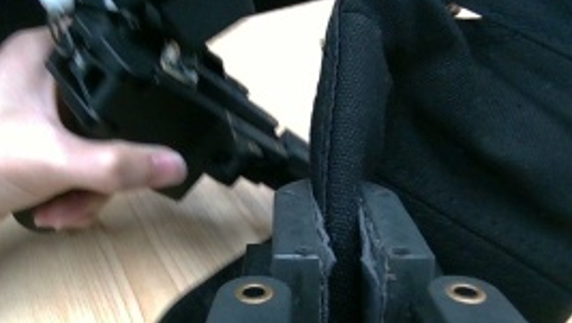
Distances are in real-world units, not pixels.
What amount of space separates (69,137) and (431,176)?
13.1cm

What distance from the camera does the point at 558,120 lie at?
0.14m

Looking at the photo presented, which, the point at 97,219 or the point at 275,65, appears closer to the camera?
the point at 97,219

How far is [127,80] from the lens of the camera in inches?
6.12

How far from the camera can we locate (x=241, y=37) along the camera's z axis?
41.1cm

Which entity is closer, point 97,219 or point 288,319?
point 288,319

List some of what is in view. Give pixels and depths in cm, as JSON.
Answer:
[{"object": "cap", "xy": [500, 135], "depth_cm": 13.2}, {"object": "black strap", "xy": [564, 7], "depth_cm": 12.7}]

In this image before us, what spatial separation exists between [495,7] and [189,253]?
169mm

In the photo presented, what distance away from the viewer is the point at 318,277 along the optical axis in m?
0.08

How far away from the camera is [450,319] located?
0.204 ft

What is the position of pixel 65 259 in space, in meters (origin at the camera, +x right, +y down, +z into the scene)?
(-0.108, 0.048, 0.225)

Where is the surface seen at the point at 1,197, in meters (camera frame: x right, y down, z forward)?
(-0.111, 0.014, 0.181)

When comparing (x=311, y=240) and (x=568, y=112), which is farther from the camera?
(x=568, y=112)

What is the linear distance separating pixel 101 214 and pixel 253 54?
19.4 cm

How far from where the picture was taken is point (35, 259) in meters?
0.23

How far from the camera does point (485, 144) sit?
132 millimetres

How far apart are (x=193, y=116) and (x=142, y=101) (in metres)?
0.02

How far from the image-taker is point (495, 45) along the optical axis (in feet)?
0.46
